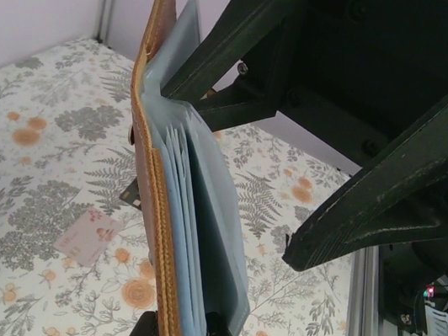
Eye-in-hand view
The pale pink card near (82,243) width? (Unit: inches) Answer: 2.1
